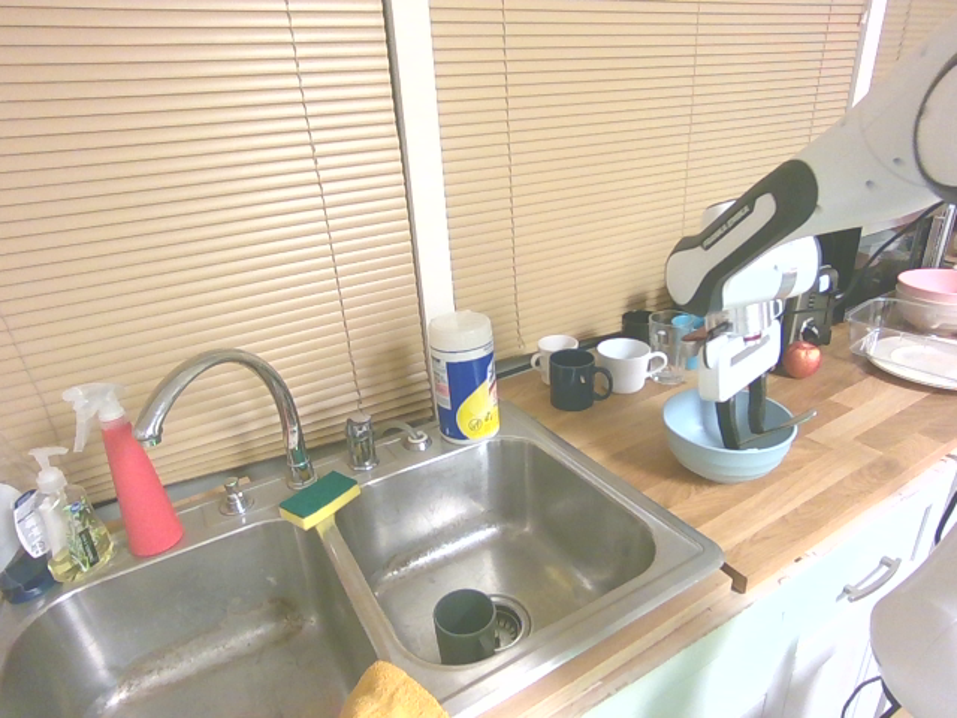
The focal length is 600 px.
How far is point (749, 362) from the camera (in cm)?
83.4
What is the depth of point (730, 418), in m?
0.827
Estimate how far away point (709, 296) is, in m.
0.686
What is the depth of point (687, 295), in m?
0.707
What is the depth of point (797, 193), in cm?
53.5
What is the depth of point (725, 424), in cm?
83.6
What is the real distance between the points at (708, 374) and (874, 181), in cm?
33.9
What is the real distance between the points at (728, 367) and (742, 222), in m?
0.250
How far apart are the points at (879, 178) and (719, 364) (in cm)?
32.6
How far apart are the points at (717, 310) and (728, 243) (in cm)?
10.9
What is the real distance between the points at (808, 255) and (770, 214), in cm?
16.2
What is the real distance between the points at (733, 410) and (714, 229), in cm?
29.2
